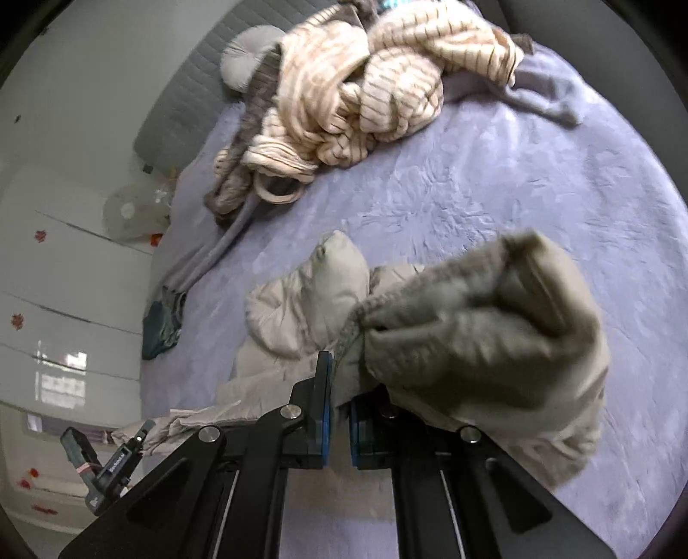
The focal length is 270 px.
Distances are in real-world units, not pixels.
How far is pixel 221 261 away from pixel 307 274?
1.425ft

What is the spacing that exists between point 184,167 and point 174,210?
39.5cm

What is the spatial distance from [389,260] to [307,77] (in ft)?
1.11

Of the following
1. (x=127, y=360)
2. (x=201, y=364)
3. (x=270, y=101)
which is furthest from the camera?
(x=127, y=360)

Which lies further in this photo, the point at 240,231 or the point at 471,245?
the point at 240,231

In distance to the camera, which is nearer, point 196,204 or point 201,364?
point 201,364

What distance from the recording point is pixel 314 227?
47.1 cm

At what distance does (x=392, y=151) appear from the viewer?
0.40m

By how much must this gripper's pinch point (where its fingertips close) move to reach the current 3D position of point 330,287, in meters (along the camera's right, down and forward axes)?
(-0.010, -0.042, 0.184)

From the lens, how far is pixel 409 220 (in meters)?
0.33

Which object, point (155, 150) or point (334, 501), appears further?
point (155, 150)

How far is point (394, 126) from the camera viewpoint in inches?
14.13

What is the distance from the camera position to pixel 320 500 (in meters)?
0.26

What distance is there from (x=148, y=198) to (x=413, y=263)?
7.215ft

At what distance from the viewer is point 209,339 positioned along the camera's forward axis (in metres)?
0.60

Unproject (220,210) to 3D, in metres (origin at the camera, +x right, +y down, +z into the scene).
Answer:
(-0.268, -0.186, 0.541)

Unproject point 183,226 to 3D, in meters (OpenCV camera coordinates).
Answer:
(-0.680, -0.290, 1.000)

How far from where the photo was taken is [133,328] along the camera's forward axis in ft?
5.30

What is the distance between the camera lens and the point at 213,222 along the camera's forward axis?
77.3 cm

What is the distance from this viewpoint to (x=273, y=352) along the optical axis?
384 mm

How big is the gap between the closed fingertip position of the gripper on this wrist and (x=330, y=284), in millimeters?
188

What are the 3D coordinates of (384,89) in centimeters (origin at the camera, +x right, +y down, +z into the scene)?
(7.1, -30.9, 31.1)

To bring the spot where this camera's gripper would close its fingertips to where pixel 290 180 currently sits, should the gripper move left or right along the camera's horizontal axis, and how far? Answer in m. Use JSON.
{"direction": "left", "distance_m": 0.099}

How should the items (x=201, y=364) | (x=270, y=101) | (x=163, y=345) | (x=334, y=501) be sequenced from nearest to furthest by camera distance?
(x=334, y=501) < (x=270, y=101) < (x=201, y=364) < (x=163, y=345)

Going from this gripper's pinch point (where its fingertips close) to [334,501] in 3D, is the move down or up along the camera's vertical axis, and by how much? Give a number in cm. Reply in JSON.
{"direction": "down", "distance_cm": 22.0}

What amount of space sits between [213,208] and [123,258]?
1.87 m

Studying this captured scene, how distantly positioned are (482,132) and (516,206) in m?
0.14
